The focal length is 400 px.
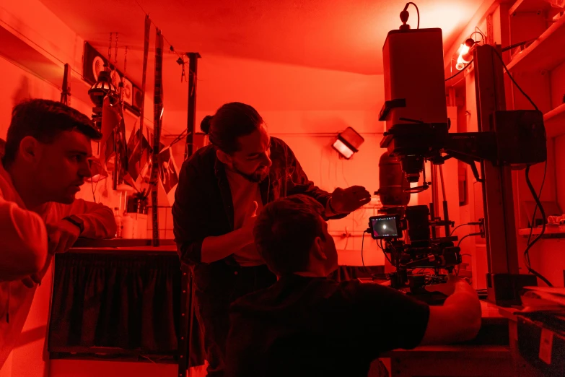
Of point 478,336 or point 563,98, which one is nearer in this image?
point 478,336

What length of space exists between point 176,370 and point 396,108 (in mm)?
1778

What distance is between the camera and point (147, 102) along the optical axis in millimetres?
4473

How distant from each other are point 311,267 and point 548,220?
1300 mm

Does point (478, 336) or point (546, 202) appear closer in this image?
point (478, 336)

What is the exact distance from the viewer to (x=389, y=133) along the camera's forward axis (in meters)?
1.18

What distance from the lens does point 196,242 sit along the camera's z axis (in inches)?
49.9

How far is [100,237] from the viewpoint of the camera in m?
1.27

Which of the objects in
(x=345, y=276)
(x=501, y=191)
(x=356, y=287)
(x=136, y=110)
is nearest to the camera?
(x=356, y=287)

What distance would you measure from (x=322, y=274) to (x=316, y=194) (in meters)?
0.58

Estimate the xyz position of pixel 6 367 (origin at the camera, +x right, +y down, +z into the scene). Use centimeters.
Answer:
(-149, 97, 216)

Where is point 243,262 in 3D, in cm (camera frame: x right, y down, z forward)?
(-13, 24, 131)

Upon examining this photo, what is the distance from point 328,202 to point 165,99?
359 centimetres

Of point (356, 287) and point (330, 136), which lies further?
point (330, 136)

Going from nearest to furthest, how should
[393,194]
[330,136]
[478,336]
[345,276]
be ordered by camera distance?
[478,336]
[393,194]
[345,276]
[330,136]

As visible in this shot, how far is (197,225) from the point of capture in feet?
4.28

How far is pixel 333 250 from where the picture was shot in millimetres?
903

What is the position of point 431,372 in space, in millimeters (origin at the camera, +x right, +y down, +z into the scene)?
(354, 437, 953)

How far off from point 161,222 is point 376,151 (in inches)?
105

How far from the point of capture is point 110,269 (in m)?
2.20

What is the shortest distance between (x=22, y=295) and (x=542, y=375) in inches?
51.8

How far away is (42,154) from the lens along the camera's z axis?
1.04 metres

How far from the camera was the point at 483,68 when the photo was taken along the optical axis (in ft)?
3.99
